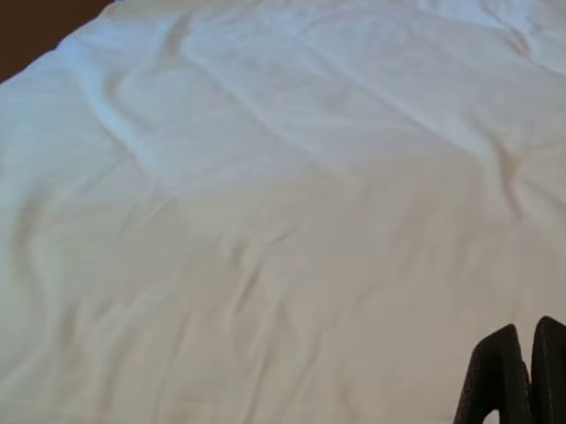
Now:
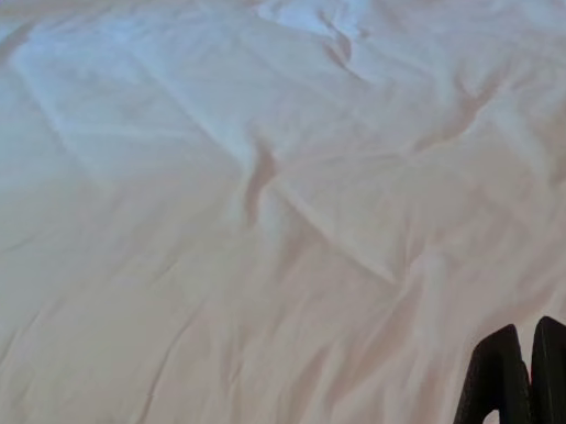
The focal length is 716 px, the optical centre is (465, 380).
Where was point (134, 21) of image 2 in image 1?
[294, 13]
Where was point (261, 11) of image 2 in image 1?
[419, 4]
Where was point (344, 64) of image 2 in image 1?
[529, 57]
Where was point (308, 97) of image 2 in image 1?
[512, 89]
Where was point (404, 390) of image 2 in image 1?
out of view
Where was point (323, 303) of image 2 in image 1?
out of view
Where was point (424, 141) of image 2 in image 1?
out of view
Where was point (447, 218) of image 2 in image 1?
out of view
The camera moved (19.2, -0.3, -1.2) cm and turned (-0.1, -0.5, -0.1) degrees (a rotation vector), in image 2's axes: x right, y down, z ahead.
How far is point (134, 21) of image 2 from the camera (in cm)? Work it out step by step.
Match in image 1: (294, 13)
Lens distortion: small
With the camera's turn undone = (294, 13) rotated by (0.1, 0.5, 0.1) degrees = (301, 12)
Shift in x = 301 - 134 = 167 px
Pixels from centre = 301 - 465 = -164 px
Depth = (focal length · move right - pixels from centre · move ahead) / shift = (716 · 19.2 - (-164) · (-1.2)) / 167 = (13747.2 - 196.8) / 167 = 13550.4 / 167 = 81.1 cm
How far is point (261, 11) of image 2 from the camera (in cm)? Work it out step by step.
Match in image 1: (419, 4)
Lens distortion: small
With the camera's turn undone = (419, 4) rotated by (0.1, 0.5, 0.1) degrees = (426, 3)
Shift in x = 426 - 261 = 165 px
Pixels from centre = 426 - 465 = -39 px
Depth = (focal length · move right - pixels from centre · move ahead) / shift = (716 · 19.2 - (-39) · (-1.2)) / 165 = (13747.2 - 46.8) / 165 = 13700.4 / 165 = 83.0 cm
